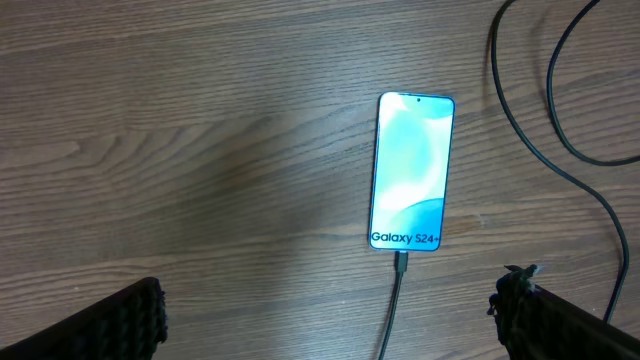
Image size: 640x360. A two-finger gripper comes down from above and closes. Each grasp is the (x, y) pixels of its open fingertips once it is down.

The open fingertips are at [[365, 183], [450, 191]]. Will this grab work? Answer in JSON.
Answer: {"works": true}

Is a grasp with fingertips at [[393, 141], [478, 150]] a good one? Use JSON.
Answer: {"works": false, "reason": "finger_hits_object"}

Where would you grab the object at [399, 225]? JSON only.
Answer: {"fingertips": [[365, 185], [450, 189]]}

